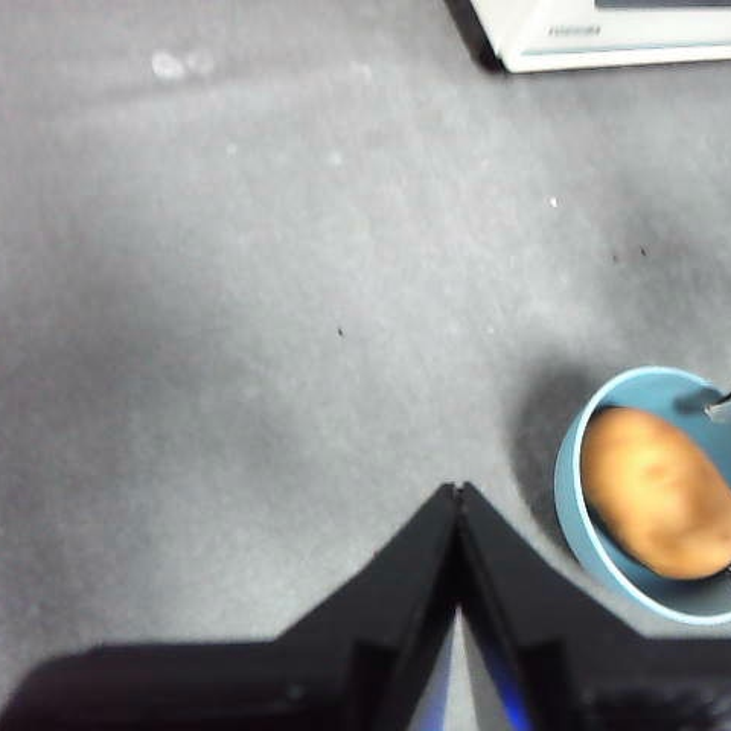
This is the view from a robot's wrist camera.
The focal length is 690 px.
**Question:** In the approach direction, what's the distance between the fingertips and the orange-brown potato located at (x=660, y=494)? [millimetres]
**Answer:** 184 millimetres

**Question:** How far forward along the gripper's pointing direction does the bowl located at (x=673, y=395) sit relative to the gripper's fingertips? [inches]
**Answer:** 9.1 inches

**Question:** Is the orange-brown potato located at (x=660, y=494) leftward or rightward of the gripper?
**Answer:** right

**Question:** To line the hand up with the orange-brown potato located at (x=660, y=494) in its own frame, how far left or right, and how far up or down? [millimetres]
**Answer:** 97 millimetres right, 102 millimetres down

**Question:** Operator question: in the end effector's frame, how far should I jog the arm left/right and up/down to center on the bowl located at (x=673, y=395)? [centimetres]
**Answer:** 11.4 centimetres right, 7.1 centimetres down

